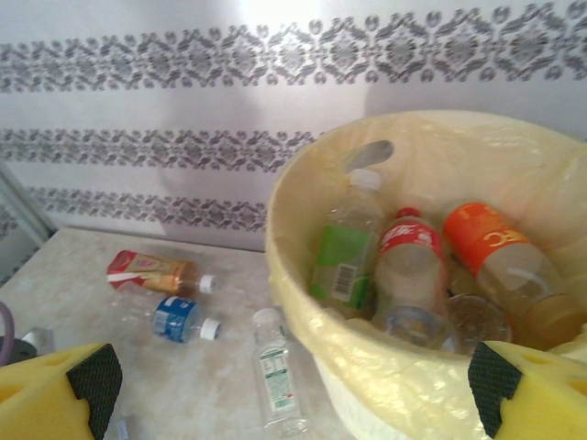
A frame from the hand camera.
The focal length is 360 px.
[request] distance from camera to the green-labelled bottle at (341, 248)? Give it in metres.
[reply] 0.347
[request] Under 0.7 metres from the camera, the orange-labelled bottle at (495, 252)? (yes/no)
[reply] yes
